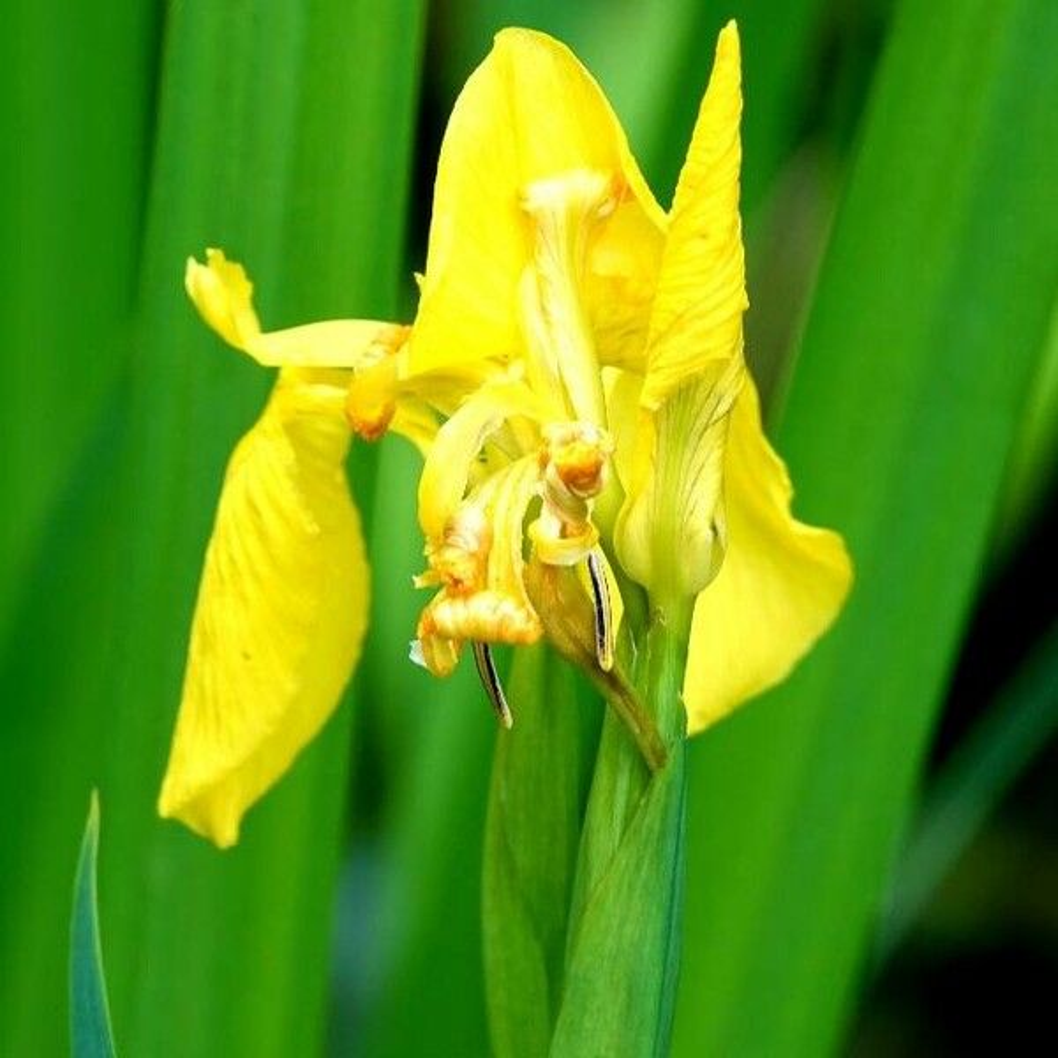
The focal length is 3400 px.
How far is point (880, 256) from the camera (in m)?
0.404
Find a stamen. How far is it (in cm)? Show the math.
Position in the image: (602, 610)
Edges: (595, 551), (609, 670)
Span in the image = √((609 − 595)² + (670 − 551)²) = 120 px
Physical span ≈ 1.2 cm
Distance = focal length × physical span / span in the image = 3400 × 1.2 / 120 = 34.0 cm
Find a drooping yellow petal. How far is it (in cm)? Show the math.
Position in the image: (268, 609)
Edges: (219, 845), (325, 372)
Span in the image = √((325 − 219)² + (845 − 372)²) = 485 px
Physical span ≈ 5.0 cm
Distance = focal length × physical span / span in the image = 3400 × 5.0 / 485 = 35.1 cm
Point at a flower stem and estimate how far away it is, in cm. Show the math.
Position in the image: (630, 873)
Edges: (605, 1053), (665, 609)
Span in the image = √((665 − 605)² + (1053 − 609)²) = 448 px
Physical span ≈ 4.4 cm
Distance = focal length × physical span / span in the image = 3400 × 4.4 / 448 = 33.4 cm
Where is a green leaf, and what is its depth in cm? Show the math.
Position in the image: (535, 847)
Edges: (514, 1055), (549, 649)
Span in the image = √((549 − 514)² + (1055 − 649)²) = 408 px
Physical span ≈ 4.2 cm
Distance = focal length × physical span / span in the image = 3400 × 4.2 / 408 = 35.0 cm
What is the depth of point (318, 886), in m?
0.408
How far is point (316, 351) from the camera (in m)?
0.345
